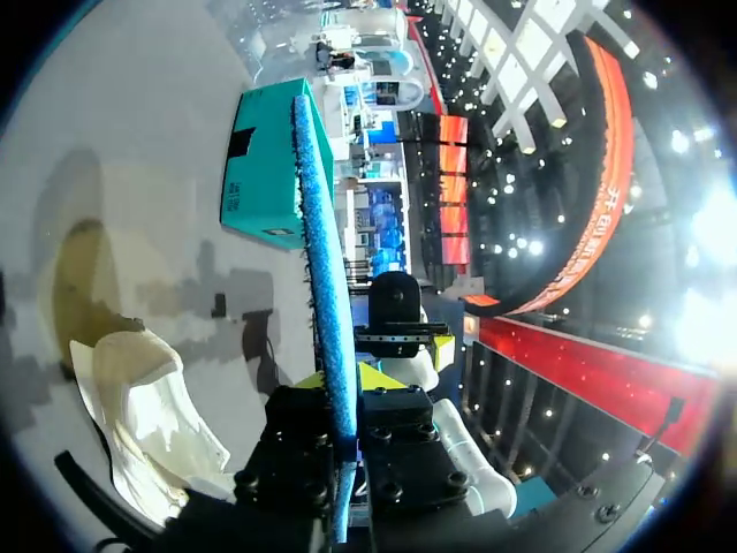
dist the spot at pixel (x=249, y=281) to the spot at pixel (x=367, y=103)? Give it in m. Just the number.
6.80
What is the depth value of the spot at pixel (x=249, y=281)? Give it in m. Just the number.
0.46
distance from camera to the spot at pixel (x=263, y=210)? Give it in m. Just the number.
0.35
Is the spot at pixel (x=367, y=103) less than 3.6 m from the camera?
No
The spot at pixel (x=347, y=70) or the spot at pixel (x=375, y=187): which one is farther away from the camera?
spot at pixel (x=375, y=187)
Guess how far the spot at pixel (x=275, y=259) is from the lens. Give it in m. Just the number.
0.61
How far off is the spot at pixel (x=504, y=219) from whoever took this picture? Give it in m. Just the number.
5.29
